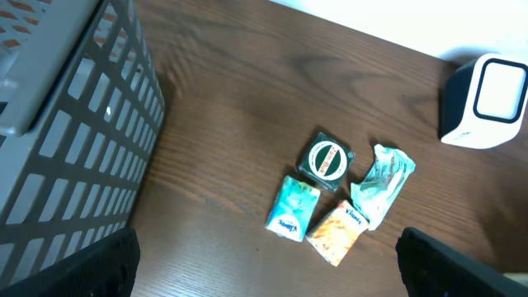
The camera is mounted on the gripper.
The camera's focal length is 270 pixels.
To reach the horizontal middle of the picture, the grey basket at pixel [83, 101] must slide right.
Compared with the jaws, the soft green-and-white packet is further to the right in the image.
The vertical direction in the picture that takes the grey basket at pixel [83, 101] to the soft green-and-white packet is down.
Pushing the soft green-and-white packet to the grey basket at pixel [83, 101] moves it, in depth from the camera, closer
